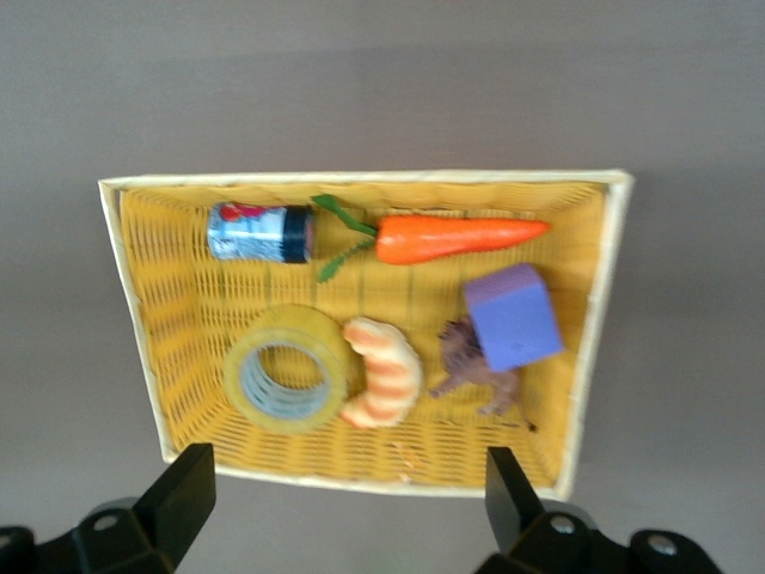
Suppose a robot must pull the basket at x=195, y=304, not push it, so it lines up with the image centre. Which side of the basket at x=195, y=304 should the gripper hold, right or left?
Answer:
Right.
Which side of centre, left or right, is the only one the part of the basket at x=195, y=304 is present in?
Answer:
Left.
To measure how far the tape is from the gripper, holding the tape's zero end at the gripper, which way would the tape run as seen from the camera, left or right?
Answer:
Left.
